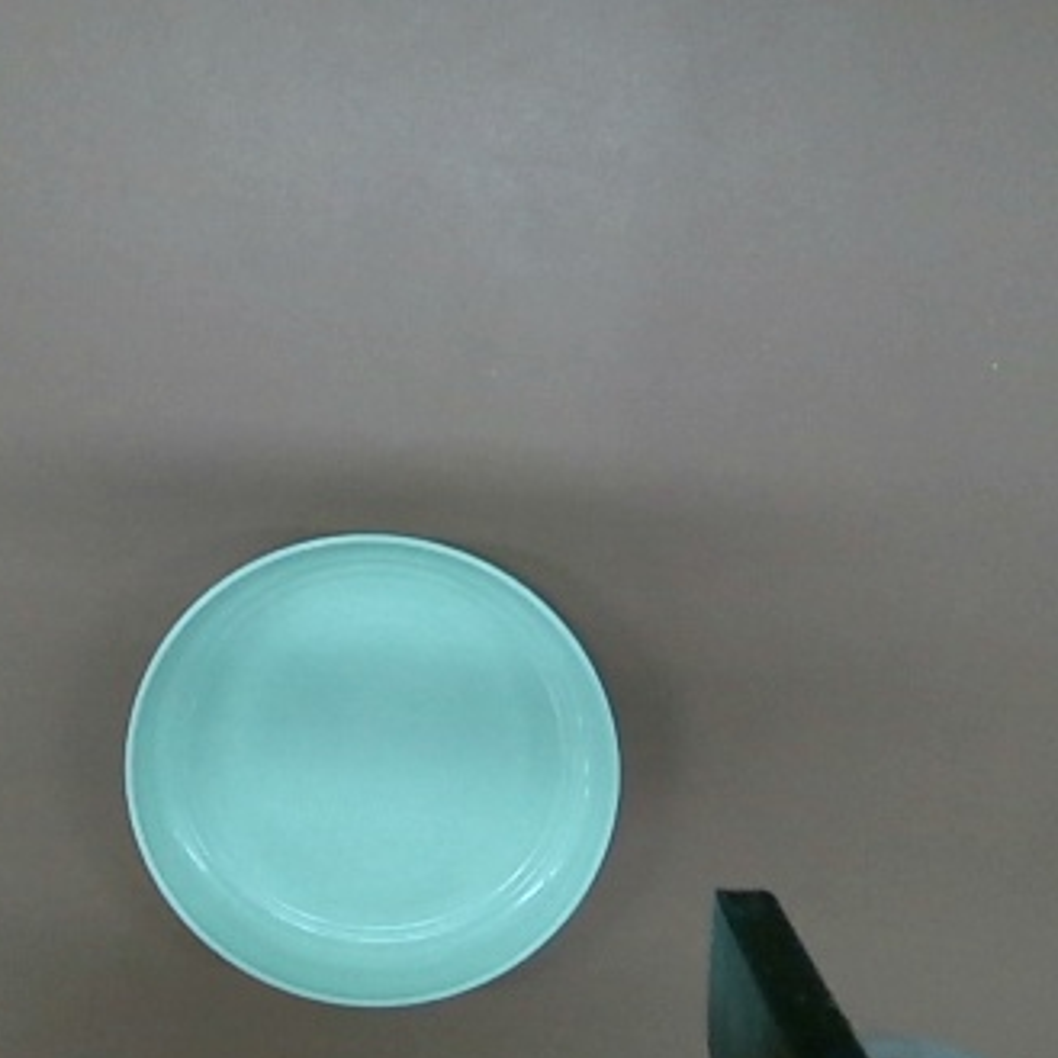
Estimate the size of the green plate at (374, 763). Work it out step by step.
True size ≈ 19.6 cm
Edges: (156, 662), (591, 880)
Apparent size = √((591 − 156)² + (880 − 662)²) = 487 px
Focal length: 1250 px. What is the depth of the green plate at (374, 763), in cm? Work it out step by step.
Distance = focal length × true size / apparent size = 1250 × 19.6 / 487 = 50.3 cm
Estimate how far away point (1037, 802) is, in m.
0.520
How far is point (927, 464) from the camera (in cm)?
50.4
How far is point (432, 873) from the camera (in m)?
0.522
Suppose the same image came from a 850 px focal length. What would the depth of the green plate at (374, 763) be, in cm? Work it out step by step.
Distance = focal length × true size / apparent size = 850 × 19.6 / 487 = 34.2 cm
